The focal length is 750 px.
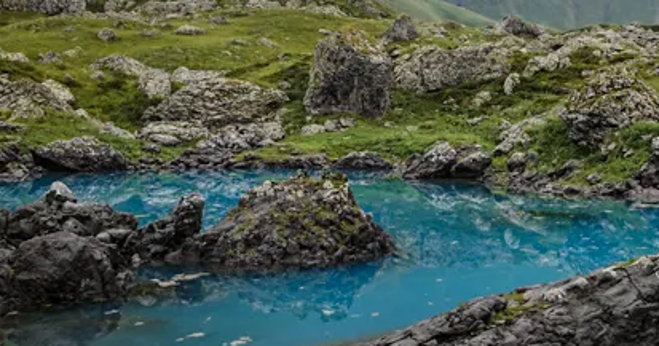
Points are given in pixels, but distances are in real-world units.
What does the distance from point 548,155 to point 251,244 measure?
1701 inches

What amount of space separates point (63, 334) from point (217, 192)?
134 feet

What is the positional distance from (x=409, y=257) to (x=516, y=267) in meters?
6.84

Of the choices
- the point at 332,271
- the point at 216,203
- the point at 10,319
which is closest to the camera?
the point at 10,319

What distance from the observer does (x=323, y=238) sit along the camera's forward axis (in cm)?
4470

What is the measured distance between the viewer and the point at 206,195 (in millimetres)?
72035

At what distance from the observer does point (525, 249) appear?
49.1 metres

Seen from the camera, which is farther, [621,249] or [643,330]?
[621,249]

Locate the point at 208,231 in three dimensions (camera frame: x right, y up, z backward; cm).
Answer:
(-708, -350, -4602)

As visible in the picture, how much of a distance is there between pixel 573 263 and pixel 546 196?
25486mm

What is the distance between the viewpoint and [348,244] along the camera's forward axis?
1784 inches

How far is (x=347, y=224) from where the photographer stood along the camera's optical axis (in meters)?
45.9

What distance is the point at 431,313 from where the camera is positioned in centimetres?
3536

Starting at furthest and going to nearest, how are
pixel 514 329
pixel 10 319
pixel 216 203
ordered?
pixel 216 203
pixel 10 319
pixel 514 329

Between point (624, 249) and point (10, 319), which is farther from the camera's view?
point (624, 249)

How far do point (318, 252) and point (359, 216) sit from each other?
4.16m

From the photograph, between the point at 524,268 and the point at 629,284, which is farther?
the point at 524,268

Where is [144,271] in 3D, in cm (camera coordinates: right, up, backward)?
(-1007, -545, -4320)

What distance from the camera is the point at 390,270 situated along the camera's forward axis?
1732 inches

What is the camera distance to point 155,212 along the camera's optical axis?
6293cm

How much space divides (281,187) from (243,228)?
380 centimetres

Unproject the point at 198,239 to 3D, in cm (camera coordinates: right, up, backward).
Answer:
(-751, -391, -4530)

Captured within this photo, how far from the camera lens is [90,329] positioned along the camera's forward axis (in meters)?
33.7
